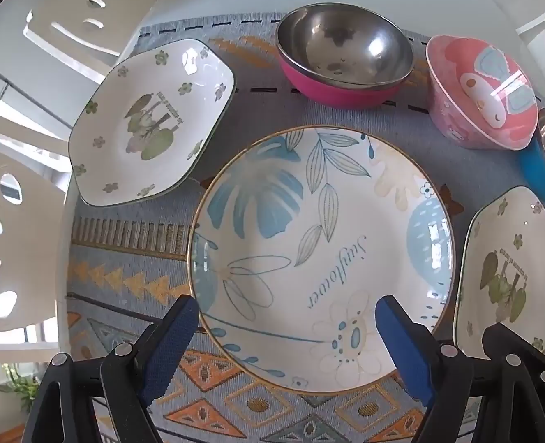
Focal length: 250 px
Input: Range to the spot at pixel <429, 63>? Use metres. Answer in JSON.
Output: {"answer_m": 0.149}
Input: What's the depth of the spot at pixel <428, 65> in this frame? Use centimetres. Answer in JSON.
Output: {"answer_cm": 15.1}
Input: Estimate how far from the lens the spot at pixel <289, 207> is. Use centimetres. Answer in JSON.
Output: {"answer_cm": 19.7}
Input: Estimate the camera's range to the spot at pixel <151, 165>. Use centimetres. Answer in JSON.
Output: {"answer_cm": 21.5}
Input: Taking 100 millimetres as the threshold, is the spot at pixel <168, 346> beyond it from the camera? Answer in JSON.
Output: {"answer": false}
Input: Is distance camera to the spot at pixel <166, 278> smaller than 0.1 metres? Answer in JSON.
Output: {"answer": false}
